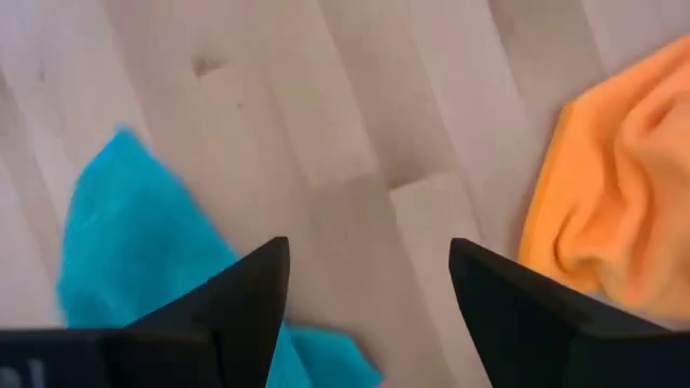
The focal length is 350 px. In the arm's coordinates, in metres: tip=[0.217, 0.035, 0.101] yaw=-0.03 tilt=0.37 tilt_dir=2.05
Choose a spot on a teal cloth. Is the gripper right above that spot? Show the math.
Teal cloth: at (145, 248)
Spot straight below the gripper: (395, 218)
Gap right in the picture ≈ -0.156 m
Gap up in the picture ≈ -0.020 m
Picture right, in the arm's axes = (cos(yaw), sin(yaw)) = (cos(-0.03), sin(-0.03)) = (1.000, -0.030)
Picture up, in the arm's axes = (-sin(yaw), cos(yaw)) = (0.030, 1.000)
Move = gap right · picture right + gap up · picture up = -0.156 · (1.000, -0.030) + (-0.020) · (0.030, 1.000) = (-0.157, -0.015) m
Target = tip + move = (0.217, 0.035) + (-0.157, -0.015) = (0.060, 0.020) m
Length of the move = √((-0.157)² + (-0.015)²) = 0.158 m
Lined up (within 0.02 m)? 0.158 ≥ 0.02, so no
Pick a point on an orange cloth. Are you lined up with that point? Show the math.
Orange cloth: at (607, 233)
Spot straight below the gripper: (395, 218)
Gap right in the picture ≈ 0.110 m
Gap up in the picture ≈ -0.003 m
Picture right, in the arm's axes = (cos(yaw), sin(yaw)) = (cos(-0.03), sin(-0.03)) = (1.000, -0.030)
Picture up, in the arm's axes = (-sin(yaw), cos(yaw)) = (0.030, 1.000)
Move = gap right · picture right + gap up · picture up = 0.110 · (1.000, -0.030) + (-0.003) · (0.030, 1.000) = (0.110, -0.006) m
Target = tip + move = (0.217, 0.035) + (0.110, -0.006) = (0.327, 0.029) m
Length of the move = √(0.110² + (-0.006)²) = 0.110 m
Lined up (within 0.02 m)? 0.110 ≥ 0.02, so no
